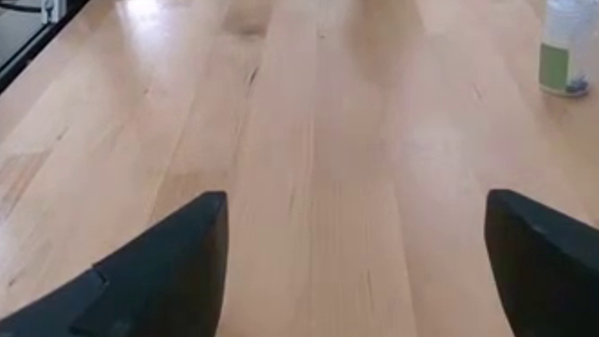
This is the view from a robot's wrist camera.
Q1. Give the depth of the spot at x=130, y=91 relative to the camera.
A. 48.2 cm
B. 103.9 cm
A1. A

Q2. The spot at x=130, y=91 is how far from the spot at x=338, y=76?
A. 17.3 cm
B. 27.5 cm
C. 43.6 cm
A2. A

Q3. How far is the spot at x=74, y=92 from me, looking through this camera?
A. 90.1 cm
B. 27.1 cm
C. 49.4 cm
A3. C

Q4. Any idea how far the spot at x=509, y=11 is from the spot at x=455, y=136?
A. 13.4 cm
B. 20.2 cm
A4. B

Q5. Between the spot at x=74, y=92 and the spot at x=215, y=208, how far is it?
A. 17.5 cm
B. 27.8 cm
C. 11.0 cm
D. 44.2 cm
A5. D

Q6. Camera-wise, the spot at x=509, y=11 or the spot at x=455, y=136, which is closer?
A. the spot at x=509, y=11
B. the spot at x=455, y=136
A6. B

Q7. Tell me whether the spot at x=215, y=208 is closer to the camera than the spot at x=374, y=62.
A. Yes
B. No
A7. A

